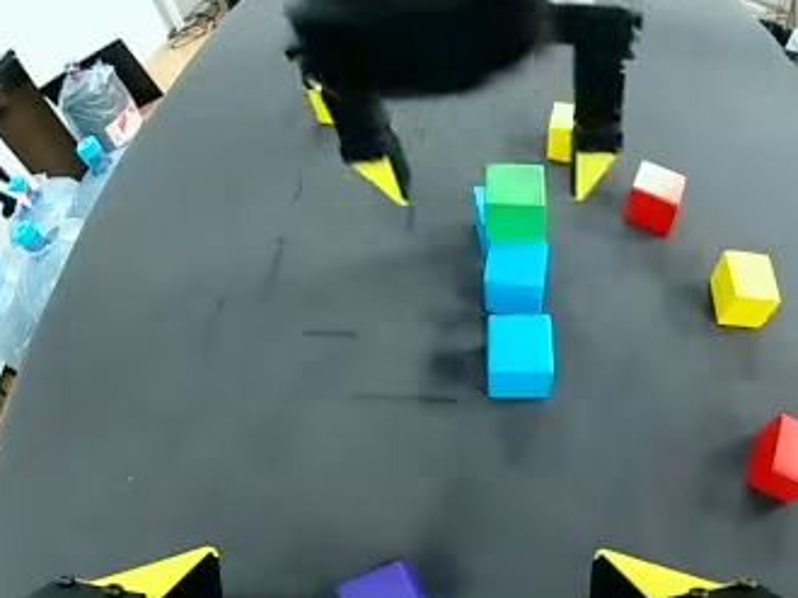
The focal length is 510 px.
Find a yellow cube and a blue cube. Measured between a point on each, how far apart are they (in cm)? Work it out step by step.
Yellow cube: at (748, 299), depth ≈ 21.9 cm
Blue cube: at (521, 361), depth ≈ 22.4 cm
Gap across the image ≈ 13.1 cm
Depth gap = 22.4 - 21.9 = 0.5 cm
Straight-line distance = √(gap across the image² + depth gap²) = √(13.1² + 0.5²) = 13.1 cm
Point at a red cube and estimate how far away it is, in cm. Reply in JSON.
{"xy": [791, 446], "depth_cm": 18.3}
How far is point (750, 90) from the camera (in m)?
0.330
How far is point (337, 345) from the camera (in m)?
0.279
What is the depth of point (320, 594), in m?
0.222
